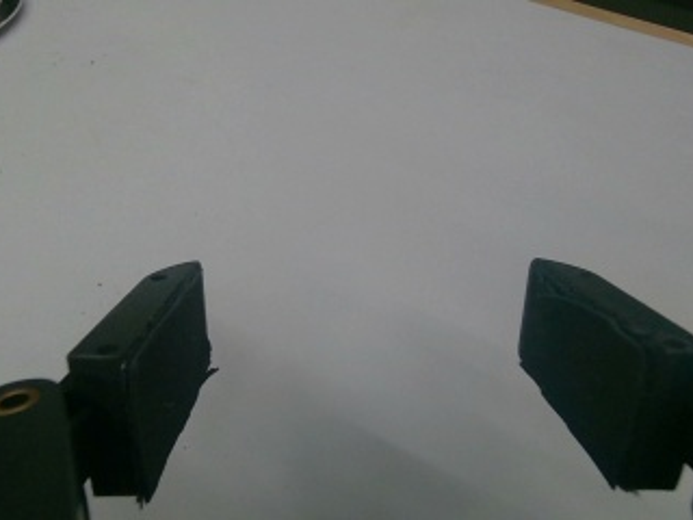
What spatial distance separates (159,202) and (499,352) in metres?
0.132

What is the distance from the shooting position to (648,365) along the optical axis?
6.8cm

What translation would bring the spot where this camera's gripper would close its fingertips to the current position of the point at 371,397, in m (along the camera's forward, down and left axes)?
(0.024, 0.033, -0.004)

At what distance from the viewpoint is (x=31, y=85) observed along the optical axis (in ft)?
0.685

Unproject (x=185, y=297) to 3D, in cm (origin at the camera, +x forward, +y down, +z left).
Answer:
(8.3, 0.7, 2.9)

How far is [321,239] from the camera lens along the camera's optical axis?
0.574ft

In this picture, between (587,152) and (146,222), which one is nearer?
(146,222)

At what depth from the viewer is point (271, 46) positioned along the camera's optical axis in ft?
0.870

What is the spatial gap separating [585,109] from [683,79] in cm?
11.0

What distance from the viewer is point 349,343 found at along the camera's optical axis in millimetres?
148

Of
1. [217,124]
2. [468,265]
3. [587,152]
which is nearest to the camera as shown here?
[468,265]

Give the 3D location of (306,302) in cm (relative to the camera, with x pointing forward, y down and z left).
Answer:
(15.5, 1.4, 1.3)

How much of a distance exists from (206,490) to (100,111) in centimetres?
17.0

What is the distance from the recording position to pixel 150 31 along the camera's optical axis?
0.842 feet

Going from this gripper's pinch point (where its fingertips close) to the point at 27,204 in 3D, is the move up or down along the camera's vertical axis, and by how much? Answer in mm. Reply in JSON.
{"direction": "up", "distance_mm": 26}

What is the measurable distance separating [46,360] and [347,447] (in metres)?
0.087

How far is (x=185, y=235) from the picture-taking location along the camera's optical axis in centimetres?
16.5

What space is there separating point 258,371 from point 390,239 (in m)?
0.074

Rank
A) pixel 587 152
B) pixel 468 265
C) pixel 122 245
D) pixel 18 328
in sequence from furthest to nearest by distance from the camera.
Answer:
1. pixel 587 152
2. pixel 468 265
3. pixel 122 245
4. pixel 18 328

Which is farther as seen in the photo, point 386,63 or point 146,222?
point 386,63

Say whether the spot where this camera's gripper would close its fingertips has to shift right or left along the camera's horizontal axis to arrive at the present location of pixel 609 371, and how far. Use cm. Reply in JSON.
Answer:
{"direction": "right", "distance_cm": 3.7}

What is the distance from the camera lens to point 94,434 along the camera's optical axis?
0.209ft

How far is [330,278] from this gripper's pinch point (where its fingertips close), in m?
0.051

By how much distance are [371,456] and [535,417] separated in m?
0.052

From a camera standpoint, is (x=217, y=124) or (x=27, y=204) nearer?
(x=27, y=204)

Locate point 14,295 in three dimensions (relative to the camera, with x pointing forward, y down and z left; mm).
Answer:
(138, 11, 102)

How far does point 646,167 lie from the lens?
0.246 metres
